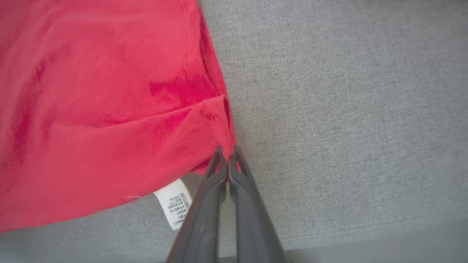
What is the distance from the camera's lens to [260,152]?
0.492 ft

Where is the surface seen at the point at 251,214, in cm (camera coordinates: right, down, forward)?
(0.6, 2.5, 6.4)

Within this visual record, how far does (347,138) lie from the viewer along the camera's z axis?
5.61 inches

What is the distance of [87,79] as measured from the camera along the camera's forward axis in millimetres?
182

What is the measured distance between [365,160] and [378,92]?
55 mm

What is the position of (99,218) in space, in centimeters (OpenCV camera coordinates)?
(-12.7, 6.9, 16.6)

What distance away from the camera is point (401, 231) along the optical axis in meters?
0.134

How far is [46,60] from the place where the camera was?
191 millimetres

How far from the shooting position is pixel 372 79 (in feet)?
0.467

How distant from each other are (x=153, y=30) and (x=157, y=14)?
0.063 feet

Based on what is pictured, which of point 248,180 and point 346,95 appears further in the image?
point 346,95

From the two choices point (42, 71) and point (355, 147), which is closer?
point (355, 147)

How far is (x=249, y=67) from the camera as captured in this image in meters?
0.157

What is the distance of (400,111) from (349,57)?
0.192 feet

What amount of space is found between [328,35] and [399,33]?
0.192ft

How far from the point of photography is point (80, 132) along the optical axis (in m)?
0.173

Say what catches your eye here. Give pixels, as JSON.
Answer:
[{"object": "white care label", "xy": [175, 202]}]

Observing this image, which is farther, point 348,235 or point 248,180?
point 348,235
